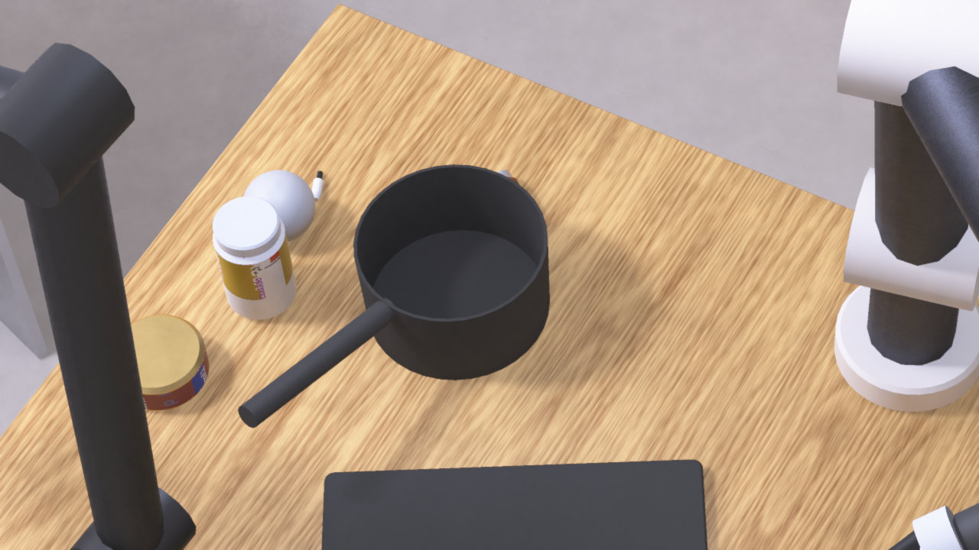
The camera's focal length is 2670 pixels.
<question>How distant is point (x=30, y=57) from point (x=962, y=489) (m)?</question>
<answer>1.85 meters</answer>
<question>Tell me the distance from the camera to point (x=489, y=193). [m]</question>
<answer>2.39 meters</answer>
<question>Farther one, point (x=30, y=57) or the pot near (x=438, y=282)?</question>
<answer>point (x=30, y=57)</answer>
<question>Can you tell how far the plug near (x=317, y=186) is from the camera (m)?</question>
<answer>2.48 meters</answer>
